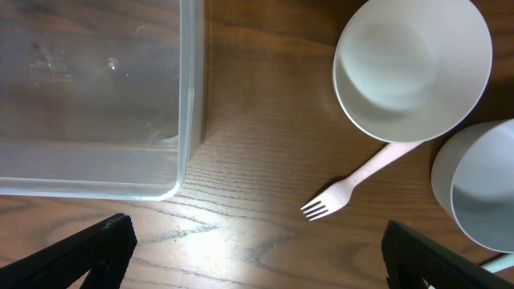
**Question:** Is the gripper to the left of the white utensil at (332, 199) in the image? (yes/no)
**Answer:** Yes.

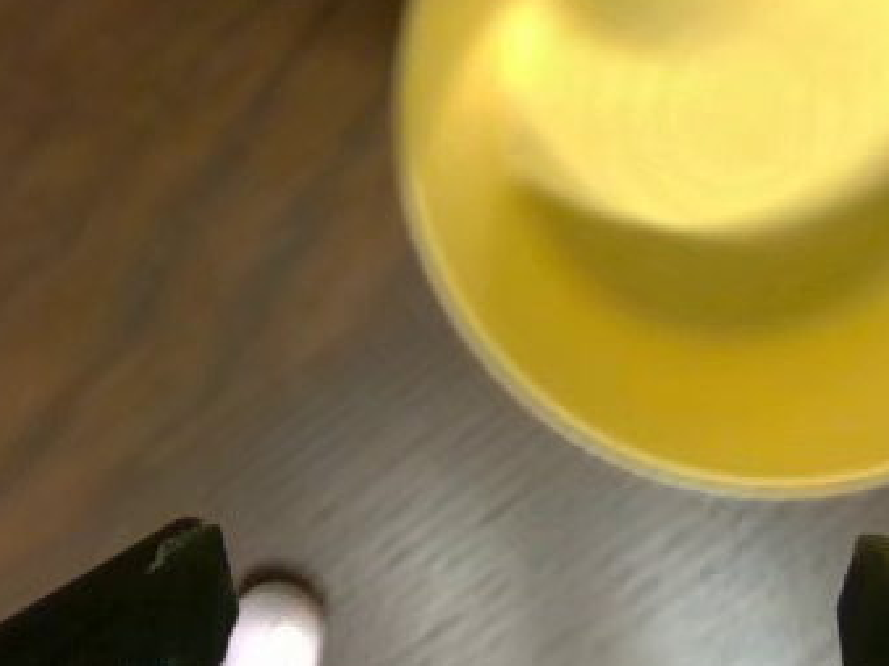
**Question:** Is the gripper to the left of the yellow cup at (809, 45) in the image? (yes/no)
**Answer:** Yes.

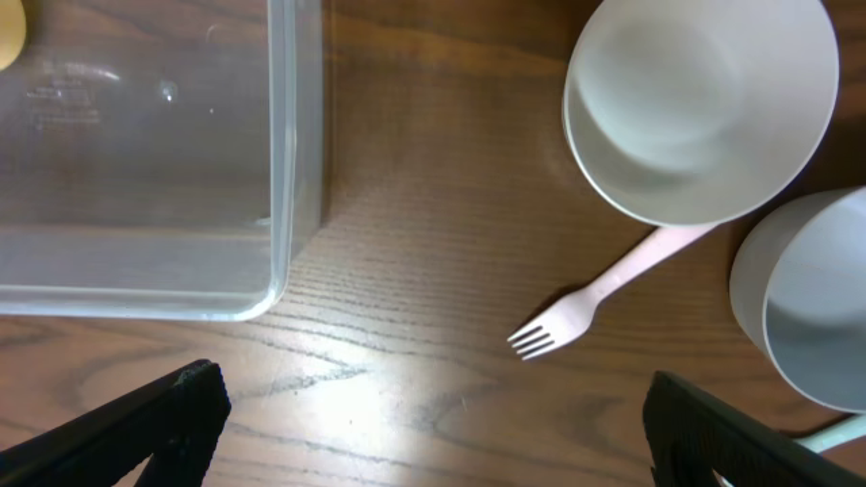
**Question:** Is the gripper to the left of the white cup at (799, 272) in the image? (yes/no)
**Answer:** Yes.

